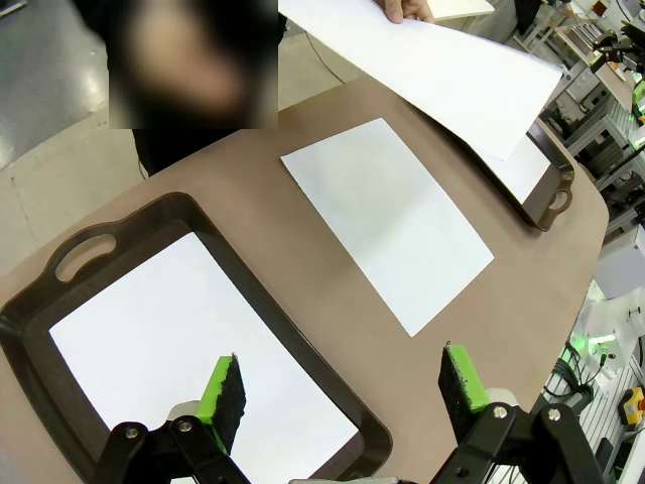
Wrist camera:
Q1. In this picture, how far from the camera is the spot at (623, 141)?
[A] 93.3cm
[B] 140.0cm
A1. B

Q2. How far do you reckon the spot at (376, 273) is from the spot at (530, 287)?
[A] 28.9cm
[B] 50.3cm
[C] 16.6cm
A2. A

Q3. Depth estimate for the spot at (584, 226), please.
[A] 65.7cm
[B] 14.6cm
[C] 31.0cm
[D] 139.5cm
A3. A

